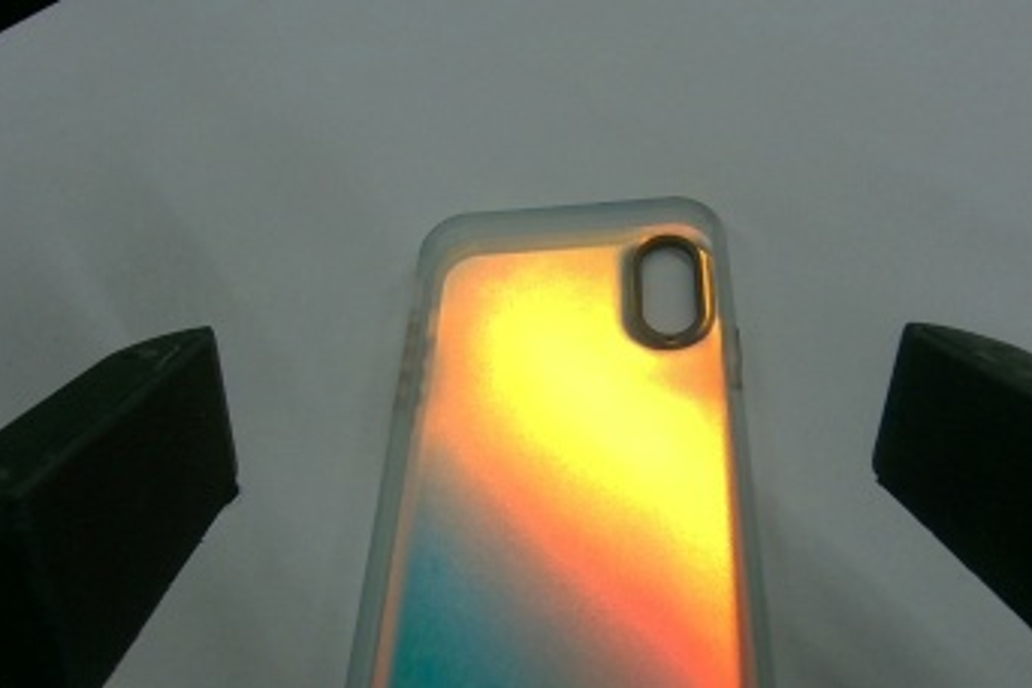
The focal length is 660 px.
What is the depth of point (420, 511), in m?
0.140
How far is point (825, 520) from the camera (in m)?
0.124
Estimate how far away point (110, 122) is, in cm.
23.7
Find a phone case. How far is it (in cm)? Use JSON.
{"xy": [562, 595], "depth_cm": 12.6}
